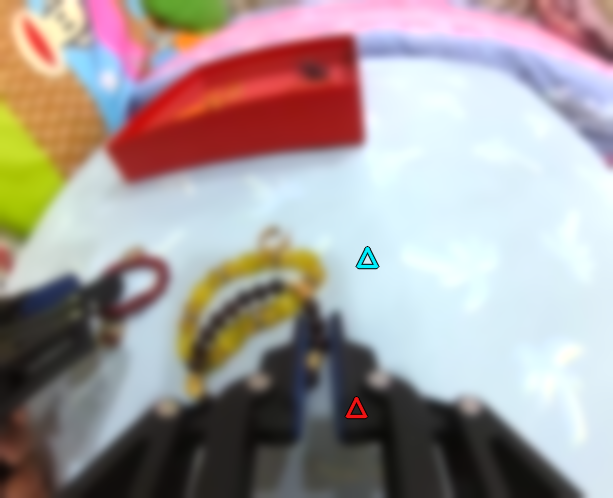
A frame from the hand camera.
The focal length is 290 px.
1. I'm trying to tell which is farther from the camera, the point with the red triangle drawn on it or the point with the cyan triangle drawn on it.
the point with the cyan triangle drawn on it
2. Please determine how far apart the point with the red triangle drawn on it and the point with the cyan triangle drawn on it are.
9 centimeters
